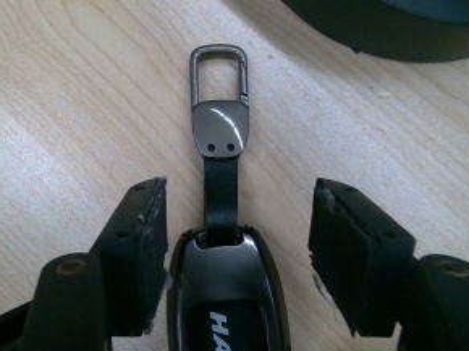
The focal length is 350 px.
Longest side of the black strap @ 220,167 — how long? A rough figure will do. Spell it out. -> thirty millimetres
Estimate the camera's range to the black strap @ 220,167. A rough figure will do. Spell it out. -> one hundred twenty-four millimetres
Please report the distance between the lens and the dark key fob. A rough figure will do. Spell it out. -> one hundred fourteen millimetres
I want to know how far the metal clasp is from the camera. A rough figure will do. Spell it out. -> one hundred twenty-five millimetres
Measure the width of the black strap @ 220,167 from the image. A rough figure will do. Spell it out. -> eleven millimetres
